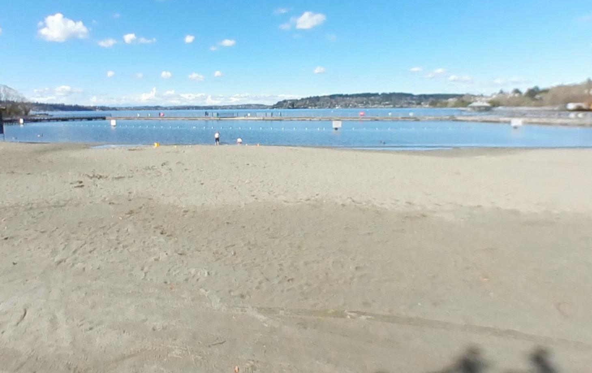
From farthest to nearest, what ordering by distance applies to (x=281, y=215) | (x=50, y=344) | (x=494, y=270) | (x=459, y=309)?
(x=281, y=215) → (x=494, y=270) → (x=459, y=309) → (x=50, y=344)

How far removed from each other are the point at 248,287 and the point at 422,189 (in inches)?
295

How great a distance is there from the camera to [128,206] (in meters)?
8.37

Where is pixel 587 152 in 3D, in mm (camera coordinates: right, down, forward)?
(16929, -2000, 22001)

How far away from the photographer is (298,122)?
2973 inches

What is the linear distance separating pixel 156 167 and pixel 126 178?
2.75 m

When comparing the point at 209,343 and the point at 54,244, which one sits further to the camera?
the point at 54,244

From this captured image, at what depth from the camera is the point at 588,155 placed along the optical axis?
1995 centimetres

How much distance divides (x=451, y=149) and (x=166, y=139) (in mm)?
28290

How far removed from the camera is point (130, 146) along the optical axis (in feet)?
88.4

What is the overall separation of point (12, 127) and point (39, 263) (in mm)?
76430

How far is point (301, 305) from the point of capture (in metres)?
4.10

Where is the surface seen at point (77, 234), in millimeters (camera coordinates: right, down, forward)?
(-3834, 842, 6321)

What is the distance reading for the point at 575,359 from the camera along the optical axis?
10.6 ft

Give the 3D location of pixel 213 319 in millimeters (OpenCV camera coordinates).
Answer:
(-854, 1362, 3775)

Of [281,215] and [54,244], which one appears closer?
[54,244]

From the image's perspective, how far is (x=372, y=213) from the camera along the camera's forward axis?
8063mm

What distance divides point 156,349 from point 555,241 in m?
6.32

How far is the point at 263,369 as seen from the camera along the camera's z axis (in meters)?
3.03

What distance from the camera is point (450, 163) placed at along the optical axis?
55.9 ft

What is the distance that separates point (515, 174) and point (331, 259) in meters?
10.7

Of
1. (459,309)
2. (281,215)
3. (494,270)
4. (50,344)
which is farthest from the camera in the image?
(281,215)

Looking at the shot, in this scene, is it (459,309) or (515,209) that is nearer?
(459,309)
